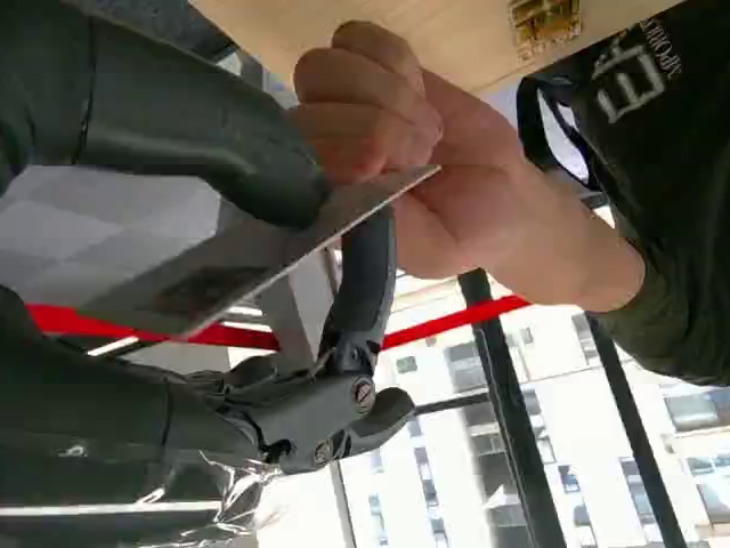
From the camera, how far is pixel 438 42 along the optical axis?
44.1 cm

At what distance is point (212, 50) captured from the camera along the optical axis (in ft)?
4.375

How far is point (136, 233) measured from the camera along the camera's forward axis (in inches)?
90.84

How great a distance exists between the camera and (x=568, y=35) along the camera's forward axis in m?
0.478

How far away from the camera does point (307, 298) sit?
4.121ft

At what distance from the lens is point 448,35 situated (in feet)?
1.434

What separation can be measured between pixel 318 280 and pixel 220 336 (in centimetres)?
38.8

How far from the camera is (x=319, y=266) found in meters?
1.411

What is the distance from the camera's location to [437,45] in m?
0.446

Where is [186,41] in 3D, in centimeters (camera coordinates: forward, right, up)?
(128.1, -47.8, 62.1)

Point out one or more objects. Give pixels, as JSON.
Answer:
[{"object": "card", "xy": [265, 252]}]

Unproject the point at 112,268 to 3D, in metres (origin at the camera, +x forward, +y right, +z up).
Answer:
(2.658, -1.419, 0.029)
